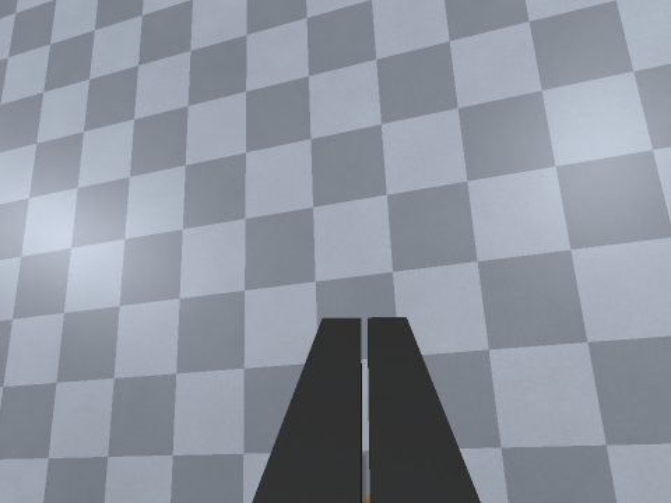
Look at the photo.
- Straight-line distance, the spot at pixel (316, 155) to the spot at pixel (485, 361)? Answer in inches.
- 2.9 inches or so.
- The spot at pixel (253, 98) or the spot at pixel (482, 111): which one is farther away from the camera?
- Looks like the spot at pixel (253, 98).
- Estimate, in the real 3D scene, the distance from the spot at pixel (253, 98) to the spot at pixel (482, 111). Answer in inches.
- I get 2.8 inches.
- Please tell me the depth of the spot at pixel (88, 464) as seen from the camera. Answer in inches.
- 5.6 inches, roughly.
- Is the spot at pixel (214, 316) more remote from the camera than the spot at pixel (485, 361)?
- yes
